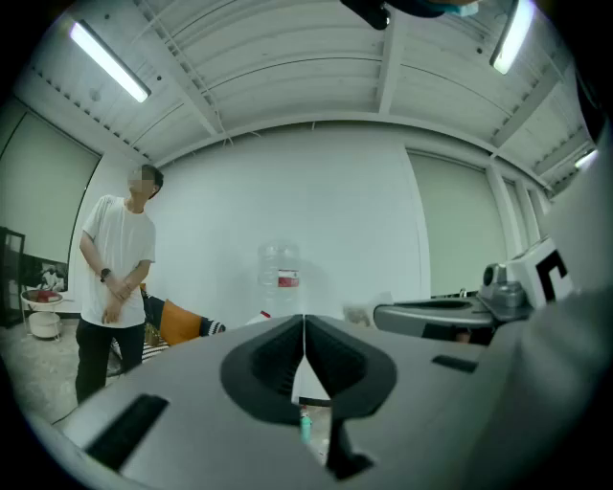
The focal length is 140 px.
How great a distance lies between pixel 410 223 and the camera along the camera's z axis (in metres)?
1.010

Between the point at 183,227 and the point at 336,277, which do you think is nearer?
the point at 336,277

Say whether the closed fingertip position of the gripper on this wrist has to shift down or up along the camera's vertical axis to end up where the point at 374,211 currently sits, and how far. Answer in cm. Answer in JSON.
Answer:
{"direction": "up", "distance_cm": 31.6}

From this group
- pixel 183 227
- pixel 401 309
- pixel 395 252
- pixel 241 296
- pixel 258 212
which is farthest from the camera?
pixel 183 227

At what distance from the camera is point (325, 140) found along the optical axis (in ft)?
4.255

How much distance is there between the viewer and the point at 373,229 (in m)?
1.048

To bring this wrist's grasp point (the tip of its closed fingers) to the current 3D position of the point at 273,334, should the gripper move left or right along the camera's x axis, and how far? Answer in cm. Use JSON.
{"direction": "left", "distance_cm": 2.7}

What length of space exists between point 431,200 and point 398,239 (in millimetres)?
635

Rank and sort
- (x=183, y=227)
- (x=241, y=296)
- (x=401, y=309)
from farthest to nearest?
(x=183, y=227) → (x=241, y=296) → (x=401, y=309)

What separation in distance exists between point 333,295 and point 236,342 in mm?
1013

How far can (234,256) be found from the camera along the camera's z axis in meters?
1.198

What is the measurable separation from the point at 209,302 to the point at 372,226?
1.581m

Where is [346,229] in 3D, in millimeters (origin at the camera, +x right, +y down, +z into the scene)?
(311, -120, 1083)

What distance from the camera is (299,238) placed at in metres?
1.128

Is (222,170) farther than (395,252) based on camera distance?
Yes

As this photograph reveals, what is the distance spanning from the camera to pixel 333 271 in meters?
1.033

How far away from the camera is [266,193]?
1.270 metres

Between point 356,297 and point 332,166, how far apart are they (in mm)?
1138

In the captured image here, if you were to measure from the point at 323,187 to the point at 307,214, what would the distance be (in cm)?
28.9

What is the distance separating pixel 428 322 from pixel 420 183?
1641 mm

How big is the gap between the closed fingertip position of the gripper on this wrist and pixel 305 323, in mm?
14

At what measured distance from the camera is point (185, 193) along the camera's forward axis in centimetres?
151.0

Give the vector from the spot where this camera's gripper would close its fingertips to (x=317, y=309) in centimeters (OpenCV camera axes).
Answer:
(7.6, 42.0, 88.3)

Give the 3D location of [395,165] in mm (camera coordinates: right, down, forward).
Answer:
(839, -753, 1129)

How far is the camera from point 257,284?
1.110 meters

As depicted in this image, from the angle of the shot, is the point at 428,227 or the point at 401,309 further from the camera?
the point at 428,227

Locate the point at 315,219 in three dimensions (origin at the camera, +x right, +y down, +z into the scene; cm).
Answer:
(7.7, -20.2, 113.9)
